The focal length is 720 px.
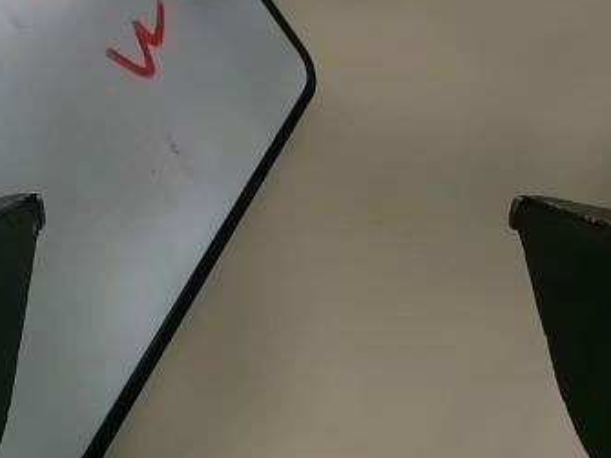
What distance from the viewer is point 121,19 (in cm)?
19.1

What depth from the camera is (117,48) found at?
0.189m

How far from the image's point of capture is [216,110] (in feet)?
0.704

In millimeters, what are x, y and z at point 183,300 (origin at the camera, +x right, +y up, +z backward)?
(-33, -19, -192)

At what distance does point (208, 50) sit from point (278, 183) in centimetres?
4.7

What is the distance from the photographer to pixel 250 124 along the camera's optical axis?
0.740 feet

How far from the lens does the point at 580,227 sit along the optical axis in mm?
91

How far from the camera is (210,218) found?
0.205 metres

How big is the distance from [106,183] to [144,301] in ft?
0.103

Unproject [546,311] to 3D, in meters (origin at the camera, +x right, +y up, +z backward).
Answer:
(0.032, -0.011, -0.103)

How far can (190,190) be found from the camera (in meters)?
0.201

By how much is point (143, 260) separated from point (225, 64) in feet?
0.239

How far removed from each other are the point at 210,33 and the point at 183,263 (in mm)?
74

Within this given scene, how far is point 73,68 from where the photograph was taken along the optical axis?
17.6 centimetres

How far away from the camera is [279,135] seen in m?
0.235

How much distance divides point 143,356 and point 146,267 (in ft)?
0.073

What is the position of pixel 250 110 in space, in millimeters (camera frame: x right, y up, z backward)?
(-18, 38, -227)

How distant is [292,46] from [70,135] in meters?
0.103
